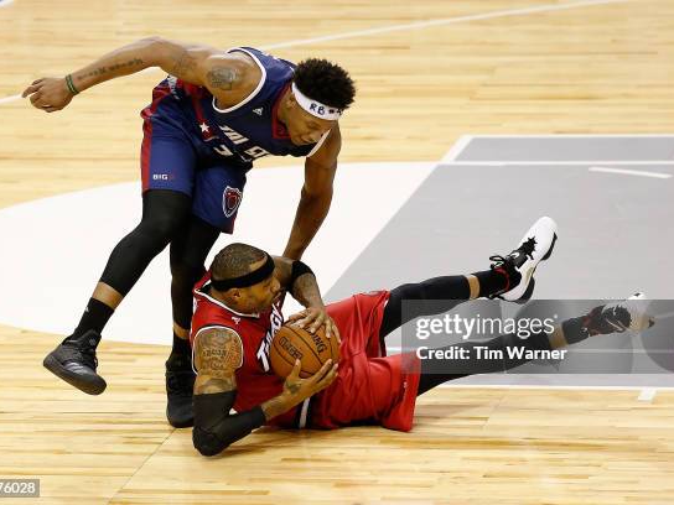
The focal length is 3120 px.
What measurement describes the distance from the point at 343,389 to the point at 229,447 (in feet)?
1.73

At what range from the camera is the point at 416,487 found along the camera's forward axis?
454 inches

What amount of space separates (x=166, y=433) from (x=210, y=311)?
2.48ft

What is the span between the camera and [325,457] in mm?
12163

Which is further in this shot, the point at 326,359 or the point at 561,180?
the point at 561,180

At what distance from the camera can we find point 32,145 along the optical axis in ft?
77.0

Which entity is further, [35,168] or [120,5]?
[120,5]

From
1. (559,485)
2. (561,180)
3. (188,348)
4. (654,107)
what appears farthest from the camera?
(654,107)

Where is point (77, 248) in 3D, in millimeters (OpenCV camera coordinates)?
(-1538, -26, 18466)

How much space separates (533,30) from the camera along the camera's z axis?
31.1 metres

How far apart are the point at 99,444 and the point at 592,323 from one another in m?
2.28

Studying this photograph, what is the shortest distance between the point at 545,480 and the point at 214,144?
8.17ft

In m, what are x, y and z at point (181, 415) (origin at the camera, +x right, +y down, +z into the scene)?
(-0.65, 0.68, 13.05)

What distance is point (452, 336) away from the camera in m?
14.6

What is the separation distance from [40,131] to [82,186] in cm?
328

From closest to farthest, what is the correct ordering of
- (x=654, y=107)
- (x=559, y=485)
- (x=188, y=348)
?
1. (x=559, y=485)
2. (x=188, y=348)
3. (x=654, y=107)

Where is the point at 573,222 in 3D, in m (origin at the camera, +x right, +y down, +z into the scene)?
(1.41, -0.18, 18.67)

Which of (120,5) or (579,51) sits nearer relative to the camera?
(579,51)

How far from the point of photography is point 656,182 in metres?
20.2

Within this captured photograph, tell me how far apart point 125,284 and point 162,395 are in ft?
4.69

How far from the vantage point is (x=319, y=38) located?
101ft

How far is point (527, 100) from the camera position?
82.8 feet

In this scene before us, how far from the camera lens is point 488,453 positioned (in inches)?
479
